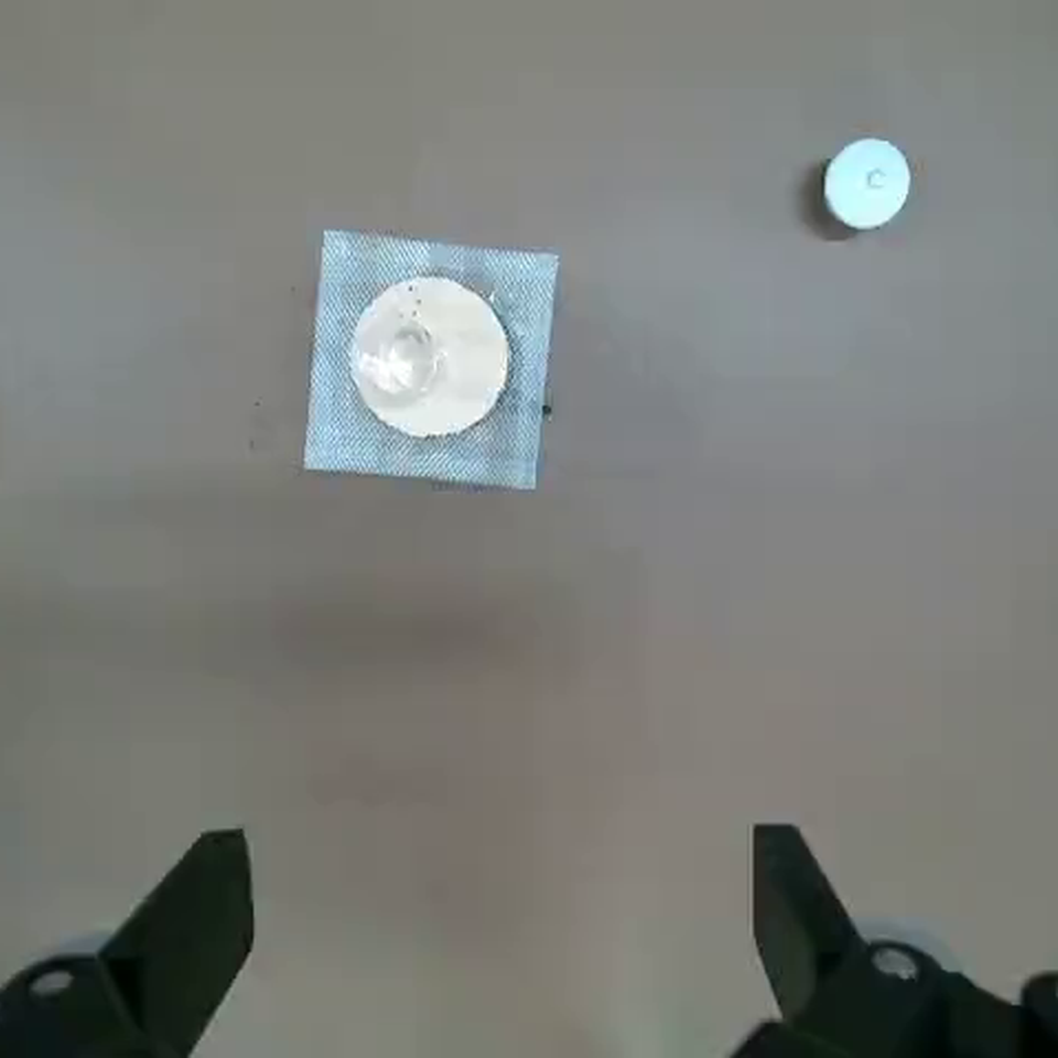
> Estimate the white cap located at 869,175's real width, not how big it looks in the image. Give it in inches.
2.0
